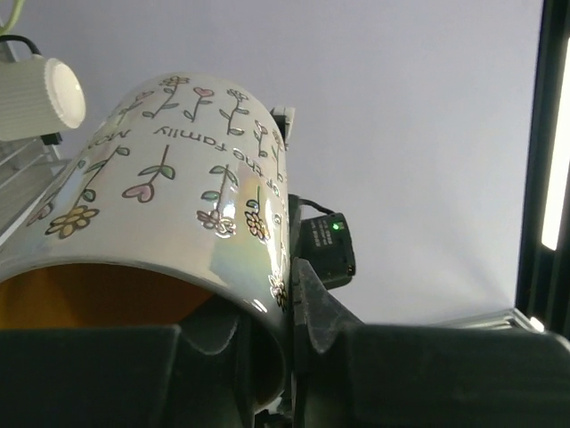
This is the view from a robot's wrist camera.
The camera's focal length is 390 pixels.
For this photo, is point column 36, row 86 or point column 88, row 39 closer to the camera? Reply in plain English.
Looking at point column 36, row 86 and point column 88, row 39, the camera sits closer to point column 36, row 86.
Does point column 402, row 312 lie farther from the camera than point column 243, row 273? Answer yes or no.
Yes.
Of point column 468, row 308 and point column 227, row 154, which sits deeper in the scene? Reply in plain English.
From the camera's viewpoint, the farther of point column 468, row 308 and point column 227, row 154 is point column 468, row 308.
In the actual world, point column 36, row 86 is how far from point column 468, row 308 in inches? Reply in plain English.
Between point column 36, row 86 and point column 468, row 308, the distance is 38.0 inches.
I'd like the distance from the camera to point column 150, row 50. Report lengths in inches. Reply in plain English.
Point column 150, row 50 sits 25.7 inches from the camera.
